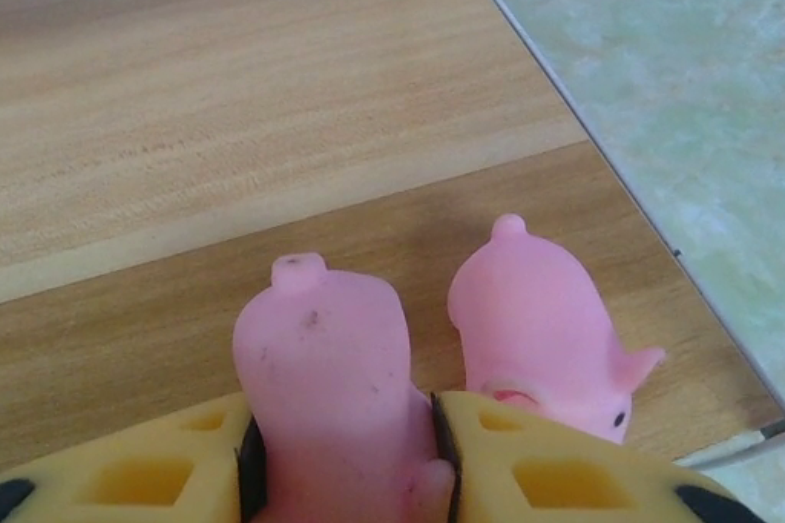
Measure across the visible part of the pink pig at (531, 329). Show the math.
True size ≈ 3.9 cm
Edges: (455, 274), (631, 403)
Size in pixels = √((631 − 455)² + (403 − 274)²) = 218 px
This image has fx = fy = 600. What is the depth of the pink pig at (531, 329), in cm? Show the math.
Distance from the camera = focal length × true size ÷ size in pixels = 600 × 3.9 ÷ 218 = 10.7 cm
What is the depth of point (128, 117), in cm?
16.9
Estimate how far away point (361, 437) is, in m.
0.075
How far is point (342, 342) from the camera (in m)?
0.079
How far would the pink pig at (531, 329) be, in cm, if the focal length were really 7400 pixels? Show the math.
Distance from the camera = focal length × true size ÷ size in pixels = 7400 × 3.9 ÷ 218 = 132.4 cm
